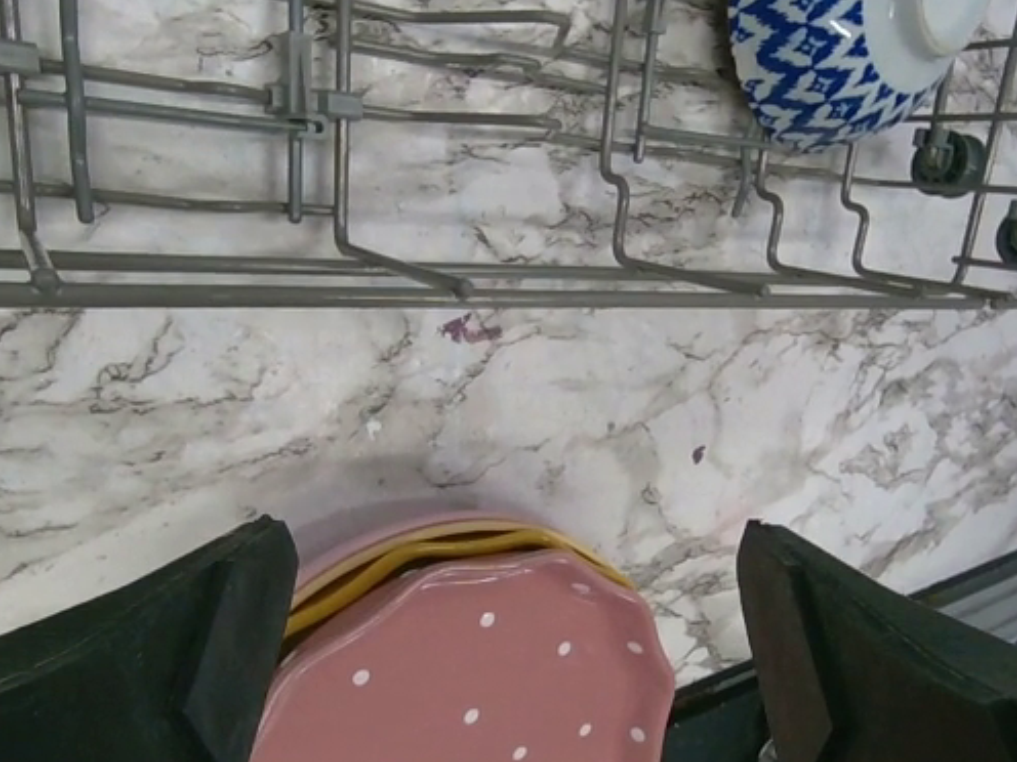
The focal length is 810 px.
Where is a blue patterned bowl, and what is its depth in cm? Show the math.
Location: (845, 25)
Opposite edges: (733, 45), (964, 45)
Apparent span = 964 − 733 = 231 px
Actual span ≈ 8.5 cm
Distance = focal length × actual span / apparent span = 810 × 8.5 / 231 = 29.8 cm
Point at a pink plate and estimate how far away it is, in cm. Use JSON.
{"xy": [458, 746], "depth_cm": 29.7}
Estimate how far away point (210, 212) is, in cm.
23.9
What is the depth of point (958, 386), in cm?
51.9
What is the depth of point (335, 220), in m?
0.253
